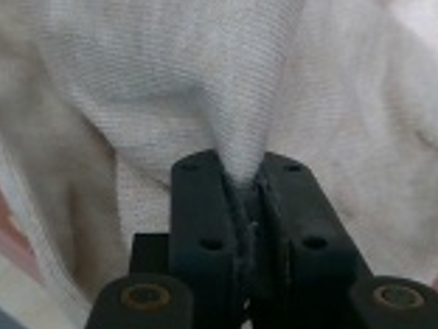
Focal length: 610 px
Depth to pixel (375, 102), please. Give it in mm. Somewhere near 144 mm.
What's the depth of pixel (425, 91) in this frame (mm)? 144 mm from the camera.
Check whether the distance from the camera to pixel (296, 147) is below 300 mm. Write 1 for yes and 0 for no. 1
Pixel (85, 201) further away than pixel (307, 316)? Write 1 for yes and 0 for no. 1
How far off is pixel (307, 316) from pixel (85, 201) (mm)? Looks like 73 mm.
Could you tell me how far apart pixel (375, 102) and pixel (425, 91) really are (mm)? My estimate is 12 mm.
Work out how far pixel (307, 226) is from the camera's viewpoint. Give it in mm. Maybe 87 mm.
